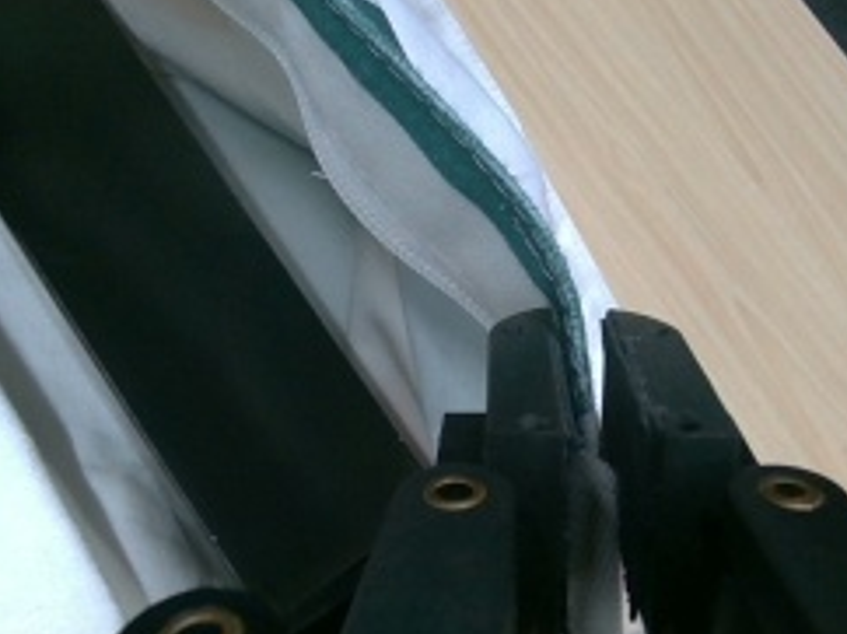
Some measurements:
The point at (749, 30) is 0.000 m above the table.
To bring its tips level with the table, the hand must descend 0.141 m.
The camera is 0.237 m above the table.
